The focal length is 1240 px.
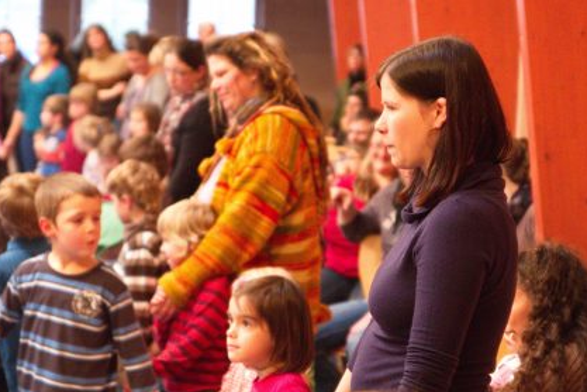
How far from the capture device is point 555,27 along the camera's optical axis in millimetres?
4327

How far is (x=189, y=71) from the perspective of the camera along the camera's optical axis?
17.3 feet

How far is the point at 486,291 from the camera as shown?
2292 mm

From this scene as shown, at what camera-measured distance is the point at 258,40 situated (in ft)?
12.9

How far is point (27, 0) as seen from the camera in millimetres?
17152

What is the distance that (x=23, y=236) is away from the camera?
4346mm

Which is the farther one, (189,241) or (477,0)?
(477,0)

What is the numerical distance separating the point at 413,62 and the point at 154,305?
1.86 meters

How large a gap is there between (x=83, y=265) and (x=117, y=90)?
7414 millimetres

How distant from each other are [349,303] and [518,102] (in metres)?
1.29

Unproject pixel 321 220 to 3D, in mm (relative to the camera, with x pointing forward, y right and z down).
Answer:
(4072, 92, 81)

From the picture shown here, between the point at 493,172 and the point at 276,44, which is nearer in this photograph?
the point at 493,172

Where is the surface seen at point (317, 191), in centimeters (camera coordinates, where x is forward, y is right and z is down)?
(396, 8, -2)

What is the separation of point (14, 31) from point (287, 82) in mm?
14024

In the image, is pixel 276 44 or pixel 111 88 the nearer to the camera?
pixel 276 44

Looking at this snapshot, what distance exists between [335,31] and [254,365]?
35.4ft

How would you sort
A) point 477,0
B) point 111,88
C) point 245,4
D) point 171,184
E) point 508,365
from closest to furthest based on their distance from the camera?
point 508,365
point 171,184
point 477,0
point 111,88
point 245,4

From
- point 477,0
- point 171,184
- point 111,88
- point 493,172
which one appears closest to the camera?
point 493,172

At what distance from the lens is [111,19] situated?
677 inches

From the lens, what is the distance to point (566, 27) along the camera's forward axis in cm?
433

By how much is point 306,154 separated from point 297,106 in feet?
0.57

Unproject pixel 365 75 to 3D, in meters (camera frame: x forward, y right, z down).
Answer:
(12.52, 0.72, -1.21)

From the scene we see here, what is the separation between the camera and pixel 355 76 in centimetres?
1246
